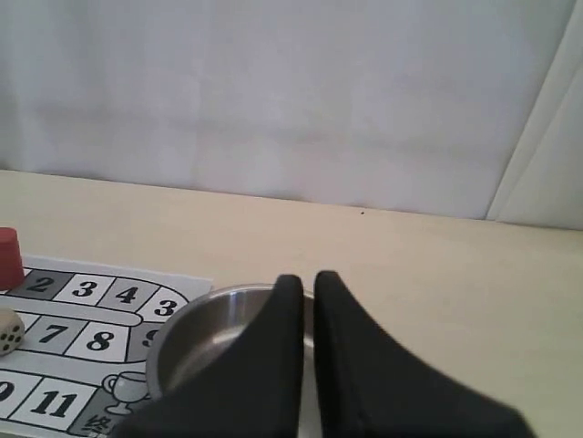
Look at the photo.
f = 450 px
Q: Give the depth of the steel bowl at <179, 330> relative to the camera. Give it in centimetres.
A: 37.5 cm
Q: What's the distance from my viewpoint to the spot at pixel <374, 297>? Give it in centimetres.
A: 50.0 cm
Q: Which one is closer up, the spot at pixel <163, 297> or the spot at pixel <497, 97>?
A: The spot at pixel <163, 297>
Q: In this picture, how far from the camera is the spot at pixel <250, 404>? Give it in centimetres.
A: 5.9 cm
